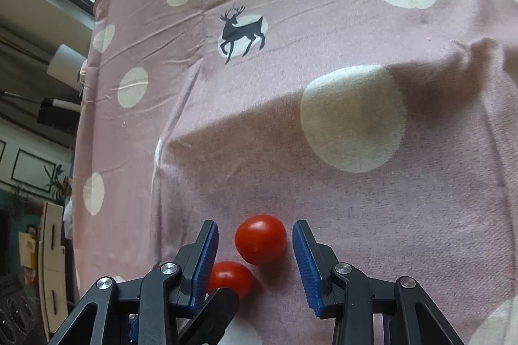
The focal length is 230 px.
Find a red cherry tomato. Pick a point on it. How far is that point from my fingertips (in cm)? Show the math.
Where the fingertips would meet: at (256, 230), depth ≈ 12.9 cm
Red cherry tomato: at (261, 237), depth ≈ 12.1 cm
Ahead = object depth - fingertip depth = 12.1 - 12.9 = -0.8 cm
Right of the fingertips ≈ 0.2 cm
Down from the fingertips ≈ 0.2 cm
Distance = √(ahead² + right² + down²) = √((-0.8)² + 0.2² + 0.2²) = 0.8 cm
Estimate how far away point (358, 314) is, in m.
0.053
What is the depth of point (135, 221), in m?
0.230
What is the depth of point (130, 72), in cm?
29.7
